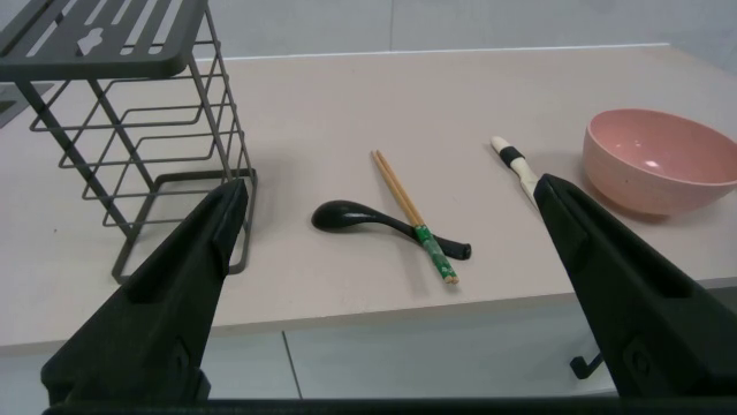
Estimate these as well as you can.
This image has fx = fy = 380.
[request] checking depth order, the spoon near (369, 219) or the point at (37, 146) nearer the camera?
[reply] The spoon near (369, 219) is nearer.
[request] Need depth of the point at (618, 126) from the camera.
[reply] About 45.8 cm from the camera.
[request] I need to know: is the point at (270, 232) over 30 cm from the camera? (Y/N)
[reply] Y.
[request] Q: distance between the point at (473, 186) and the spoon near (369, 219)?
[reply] The distance is about 15.2 cm.
